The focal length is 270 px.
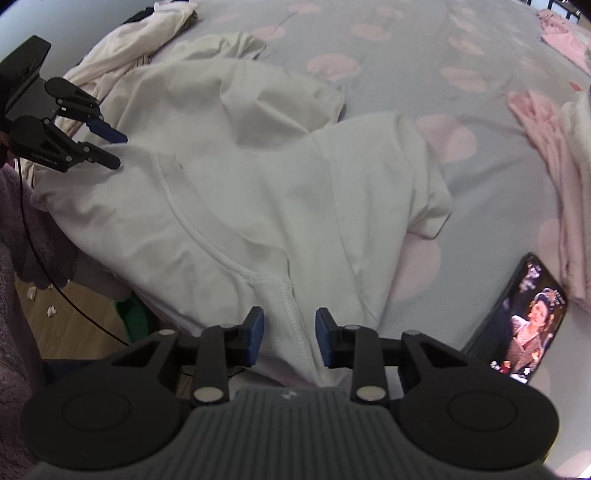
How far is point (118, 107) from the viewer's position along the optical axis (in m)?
0.28

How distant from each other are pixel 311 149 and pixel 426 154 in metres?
0.11

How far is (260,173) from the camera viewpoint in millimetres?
248

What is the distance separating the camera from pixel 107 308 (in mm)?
775

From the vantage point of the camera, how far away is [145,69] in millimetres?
261

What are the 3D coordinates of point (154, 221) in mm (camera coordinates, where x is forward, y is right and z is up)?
(246, -134, 27)

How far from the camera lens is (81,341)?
0.75 meters

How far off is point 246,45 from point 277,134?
0.754 feet

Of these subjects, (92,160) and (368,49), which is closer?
(92,160)

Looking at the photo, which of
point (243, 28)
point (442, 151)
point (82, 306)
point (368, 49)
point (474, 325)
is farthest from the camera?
point (82, 306)

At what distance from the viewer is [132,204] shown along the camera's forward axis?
252 millimetres

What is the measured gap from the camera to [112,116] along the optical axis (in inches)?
11.17

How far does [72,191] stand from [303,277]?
0.932ft

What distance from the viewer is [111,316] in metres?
0.77

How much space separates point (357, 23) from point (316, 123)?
0.982 feet

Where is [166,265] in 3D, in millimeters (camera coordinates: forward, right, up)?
(230, -112, -14)

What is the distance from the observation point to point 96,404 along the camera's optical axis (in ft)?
0.14

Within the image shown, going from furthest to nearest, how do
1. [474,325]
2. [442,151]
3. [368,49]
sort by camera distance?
[368,49] > [442,151] > [474,325]

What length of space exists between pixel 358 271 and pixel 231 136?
0.19 m

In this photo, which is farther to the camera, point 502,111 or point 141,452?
point 502,111

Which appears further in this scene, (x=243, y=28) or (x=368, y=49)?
(x=243, y=28)

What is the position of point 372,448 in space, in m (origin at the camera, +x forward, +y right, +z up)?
(0.040, 0.015, -0.037)

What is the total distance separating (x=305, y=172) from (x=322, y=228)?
0.189ft
